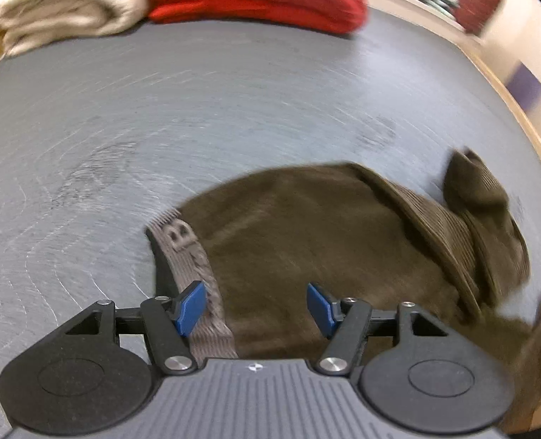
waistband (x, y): (194,265)
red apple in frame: false
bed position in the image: (229,110)
